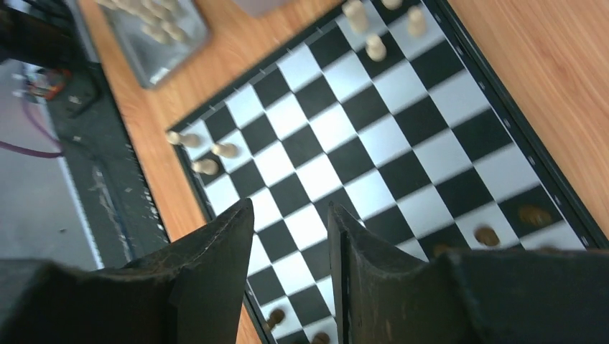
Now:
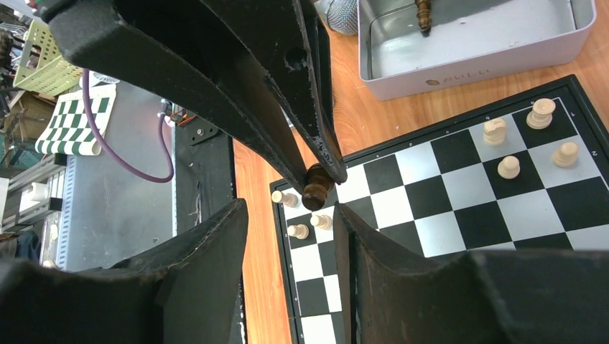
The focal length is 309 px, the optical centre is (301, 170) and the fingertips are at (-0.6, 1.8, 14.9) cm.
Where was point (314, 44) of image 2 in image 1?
out of view
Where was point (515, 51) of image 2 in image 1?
out of view
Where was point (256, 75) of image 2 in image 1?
out of view
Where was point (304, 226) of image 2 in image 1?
[211, 160]
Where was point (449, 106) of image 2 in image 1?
[316, 3]
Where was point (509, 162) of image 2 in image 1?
[373, 41]
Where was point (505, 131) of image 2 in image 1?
[364, 11]
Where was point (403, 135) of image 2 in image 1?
[280, 43]
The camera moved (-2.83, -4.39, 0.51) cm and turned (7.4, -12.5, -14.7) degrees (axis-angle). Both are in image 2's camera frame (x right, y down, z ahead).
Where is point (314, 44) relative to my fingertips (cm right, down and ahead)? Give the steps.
In image 1: out of view, so can't triangulate
Depth ≈ 13.4 cm
Right of the camera = (x - centre x) * depth / focal length = (314 - 301) * 13.4 / 309 = 0.6 cm
Down from the camera = (y - centre y) * depth / focal length = (44 - 170) * 13.4 / 309 = -5.5 cm
From the fingertips = (right, down, depth) - fingertips = (0.6, -5.5, 13.4) - (-0.6, 1.8, 14.9) = (1.2, -7.3, -1.5) cm
Is that point where the fingertips would close? no
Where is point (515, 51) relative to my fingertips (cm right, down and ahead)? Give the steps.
In image 1: out of view, so can't triangulate
Depth ≈ 26.0 cm
Right of the camera ≈ 18.3 cm
Down from the camera ≈ -10.1 cm
From the fingertips = (right, down, depth) - fingertips = (18.3, -10.1, 26.0) - (-0.6, 1.8, 14.9) = (18.9, -11.9, 11.1) cm
Is that point where the fingertips would close? no
